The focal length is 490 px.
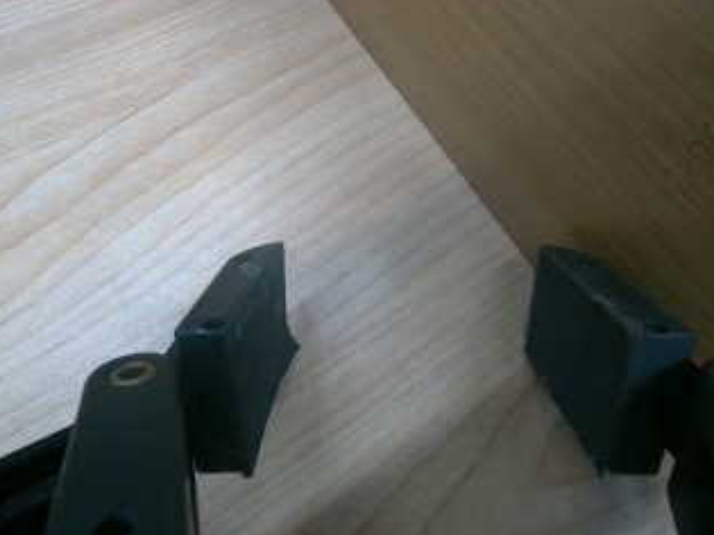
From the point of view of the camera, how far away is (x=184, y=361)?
69mm

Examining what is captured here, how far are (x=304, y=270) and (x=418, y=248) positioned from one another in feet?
0.089

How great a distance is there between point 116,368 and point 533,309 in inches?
2.72

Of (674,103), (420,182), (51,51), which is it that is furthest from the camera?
(51,51)

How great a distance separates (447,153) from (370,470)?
0.079 metres

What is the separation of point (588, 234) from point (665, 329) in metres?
0.027

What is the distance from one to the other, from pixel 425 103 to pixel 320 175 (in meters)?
0.033

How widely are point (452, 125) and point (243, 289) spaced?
69 millimetres

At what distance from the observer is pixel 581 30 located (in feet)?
0.236

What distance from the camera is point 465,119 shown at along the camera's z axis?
11.2cm

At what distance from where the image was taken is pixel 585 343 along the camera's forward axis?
0.244ft

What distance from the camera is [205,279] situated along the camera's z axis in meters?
0.115

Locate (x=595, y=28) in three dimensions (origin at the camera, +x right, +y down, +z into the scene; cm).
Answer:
(3.4, -3.4, 6.9)

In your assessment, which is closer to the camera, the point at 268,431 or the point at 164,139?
the point at 268,431

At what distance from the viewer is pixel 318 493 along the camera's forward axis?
0.316ft

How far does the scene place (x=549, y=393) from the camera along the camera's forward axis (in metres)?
0.097

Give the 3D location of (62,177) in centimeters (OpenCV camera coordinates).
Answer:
(-7.6, -2.3, 12.7)

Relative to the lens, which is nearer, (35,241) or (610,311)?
(610,311)

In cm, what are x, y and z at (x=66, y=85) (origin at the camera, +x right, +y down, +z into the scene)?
(-8.2, -5.2, 14.1)

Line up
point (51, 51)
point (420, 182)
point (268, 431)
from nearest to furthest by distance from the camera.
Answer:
point (268, 431), point (420, 182), point (51, 51)

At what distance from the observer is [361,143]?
13.0 centimetres

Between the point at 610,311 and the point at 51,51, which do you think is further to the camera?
the point at 51,51

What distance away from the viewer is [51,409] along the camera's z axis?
0.103 m
